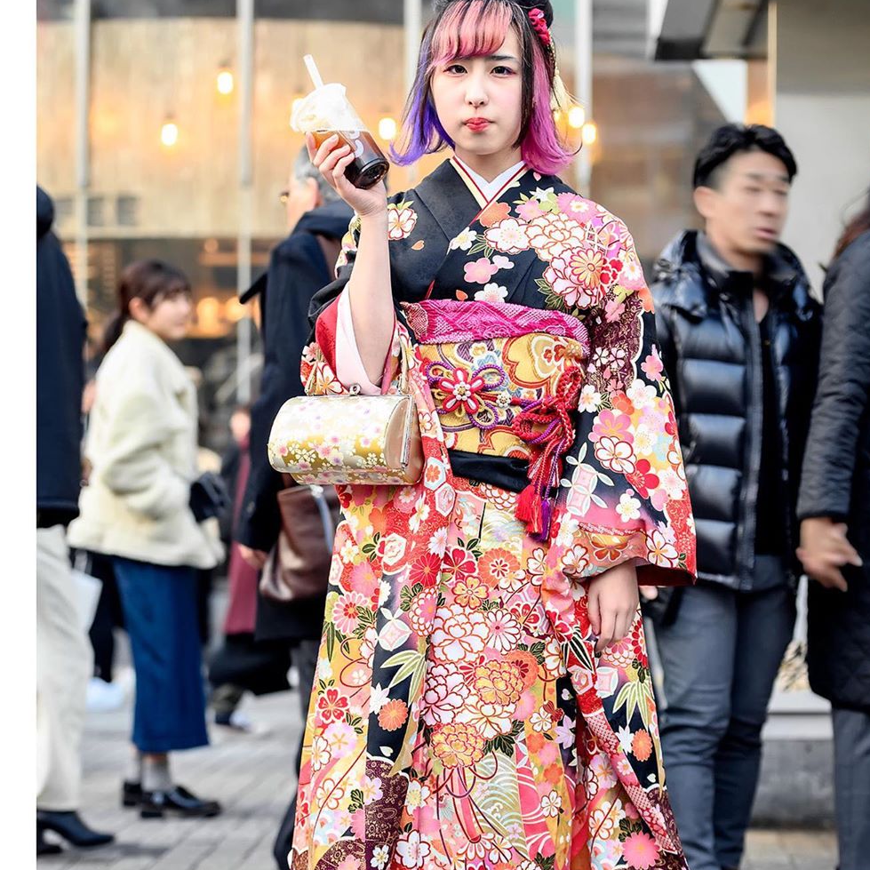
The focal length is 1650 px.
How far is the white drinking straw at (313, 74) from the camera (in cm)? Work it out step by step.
Edges: (306, 54), (320, 88)
Physical span ≈ 6.2 cm
Span in the image = √((320 - 306)² + (88 - 54)²) = 37 px
Distance = focal length × physical span / span in the image = 1650 × 6.2 / 37 = 276.5 cm
